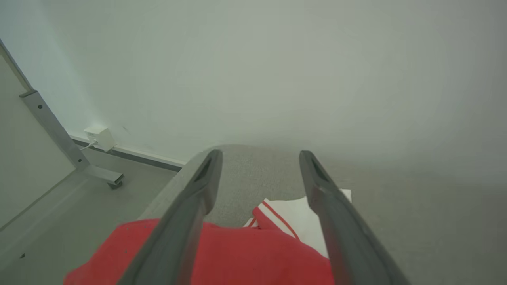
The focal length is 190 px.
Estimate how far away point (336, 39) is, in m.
0.349
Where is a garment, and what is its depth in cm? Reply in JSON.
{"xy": [247, 255], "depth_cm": 17.0}
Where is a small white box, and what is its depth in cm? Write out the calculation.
Location: (97, 133)
Edge pixels: (94, 126), (107, 150)
Apparent size = √((107 - 94)² + (150 - 126)²) = 27 px
Real size ≈ 10.3 cm
Depth = focal length × real size / apparent size = 190 × 10.3 / 27 = 72.5 cm
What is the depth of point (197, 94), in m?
0.496
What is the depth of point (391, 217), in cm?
24.5
